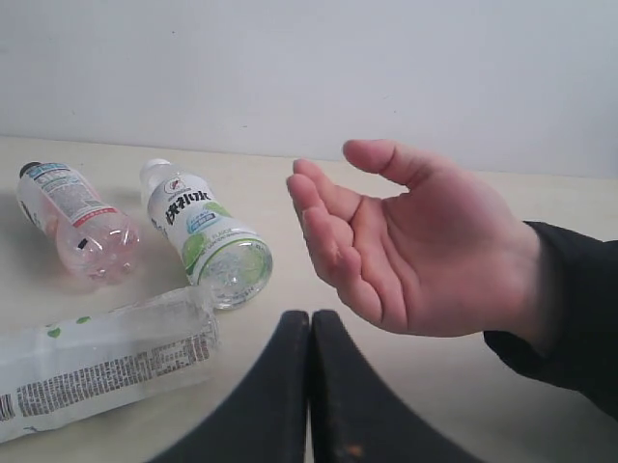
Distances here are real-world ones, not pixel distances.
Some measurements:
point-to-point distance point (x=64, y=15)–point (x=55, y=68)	2.9 inches
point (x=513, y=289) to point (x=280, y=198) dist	15.4 inches
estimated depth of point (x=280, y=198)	22.9 inches
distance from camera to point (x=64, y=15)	23.4 inches
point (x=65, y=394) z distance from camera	11.1 inches
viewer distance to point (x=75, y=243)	15.2 inches
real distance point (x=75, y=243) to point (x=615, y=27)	24.4 inches
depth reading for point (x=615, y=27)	22.0 inches
